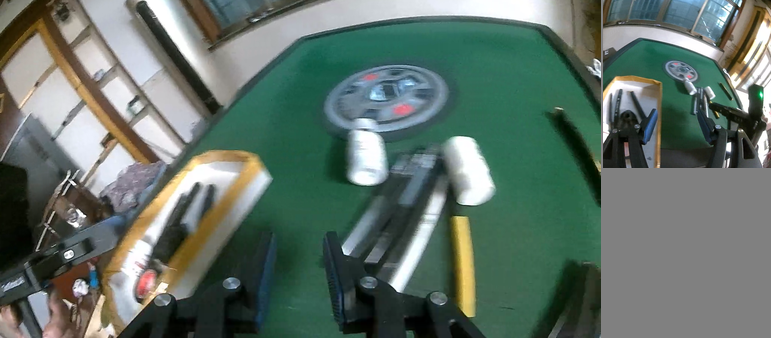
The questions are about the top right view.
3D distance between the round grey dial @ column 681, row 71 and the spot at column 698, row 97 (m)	0.19
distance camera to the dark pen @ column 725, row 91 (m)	0.50
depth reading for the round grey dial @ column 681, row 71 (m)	0.45
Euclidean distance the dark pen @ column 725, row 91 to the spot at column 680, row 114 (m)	0.37
